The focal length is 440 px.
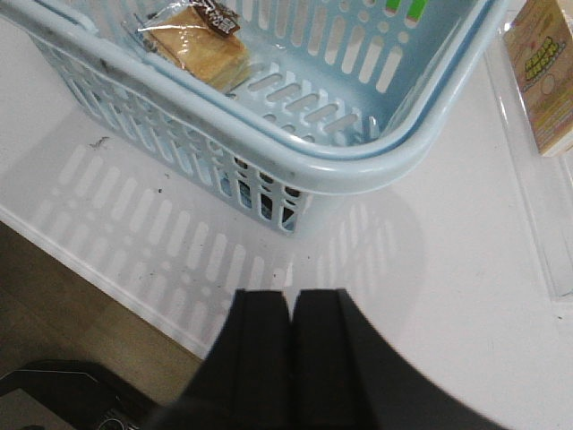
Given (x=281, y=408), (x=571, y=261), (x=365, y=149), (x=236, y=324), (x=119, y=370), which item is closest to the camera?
(x=281, y=408)

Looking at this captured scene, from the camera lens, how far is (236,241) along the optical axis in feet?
1.231

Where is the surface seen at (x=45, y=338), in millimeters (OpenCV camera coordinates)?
(-564, 316, 1053)

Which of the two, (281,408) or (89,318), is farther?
(89,318)

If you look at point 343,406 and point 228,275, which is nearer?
point 343,406

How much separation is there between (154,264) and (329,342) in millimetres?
294

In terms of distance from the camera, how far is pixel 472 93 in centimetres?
46.5

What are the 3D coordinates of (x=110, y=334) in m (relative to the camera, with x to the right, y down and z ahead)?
(-0.415, 0.312, 1.065)

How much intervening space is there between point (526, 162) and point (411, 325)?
0.679 ft

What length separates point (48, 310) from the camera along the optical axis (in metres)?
1.079

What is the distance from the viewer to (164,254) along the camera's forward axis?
36.5 centimetres

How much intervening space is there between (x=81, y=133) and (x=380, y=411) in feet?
1.331

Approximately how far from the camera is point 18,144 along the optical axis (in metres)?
0.397

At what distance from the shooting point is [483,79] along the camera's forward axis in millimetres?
475

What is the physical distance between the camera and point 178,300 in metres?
0.351

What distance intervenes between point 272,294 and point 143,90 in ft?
0.488

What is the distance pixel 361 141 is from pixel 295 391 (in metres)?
0.363

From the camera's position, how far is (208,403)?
0.238ft

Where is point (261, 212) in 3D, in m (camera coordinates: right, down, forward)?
(-0.018, 0.007, 0.353)

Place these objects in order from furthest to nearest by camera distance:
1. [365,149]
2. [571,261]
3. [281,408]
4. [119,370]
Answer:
1. [119,370]
2. [571,261]
3. [365,149]
4. [281,408]

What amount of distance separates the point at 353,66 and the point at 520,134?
185 mm

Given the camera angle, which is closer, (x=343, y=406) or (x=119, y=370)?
(x=343, y=406)

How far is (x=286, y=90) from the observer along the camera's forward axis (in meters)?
0.440
